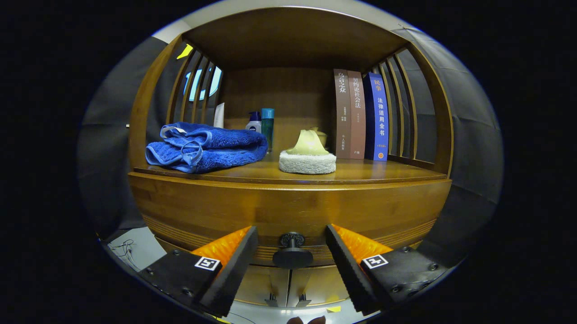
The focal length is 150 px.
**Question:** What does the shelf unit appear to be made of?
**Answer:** Varnished brown wood.

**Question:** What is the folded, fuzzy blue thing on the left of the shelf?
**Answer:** It looks like a folded blue towel.

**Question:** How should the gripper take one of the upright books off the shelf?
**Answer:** Grip its spine and slide it out gently.

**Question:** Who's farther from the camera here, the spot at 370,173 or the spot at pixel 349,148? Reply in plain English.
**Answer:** Probably the spot at pixel 349,148.

